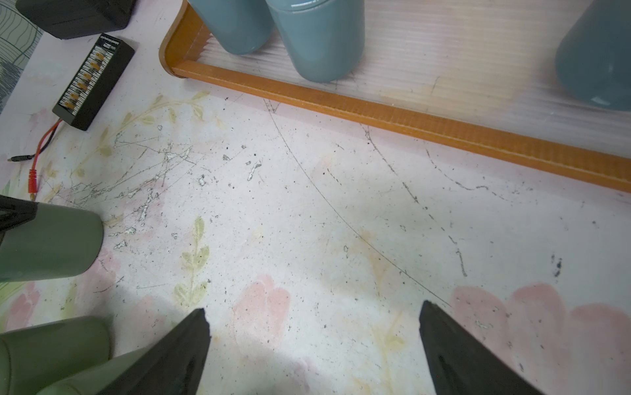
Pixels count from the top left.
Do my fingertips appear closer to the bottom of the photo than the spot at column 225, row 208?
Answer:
yes
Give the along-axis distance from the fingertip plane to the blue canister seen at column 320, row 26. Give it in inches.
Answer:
5.3
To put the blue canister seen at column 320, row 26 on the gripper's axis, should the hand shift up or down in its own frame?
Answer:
up
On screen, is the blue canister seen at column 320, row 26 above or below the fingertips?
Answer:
above
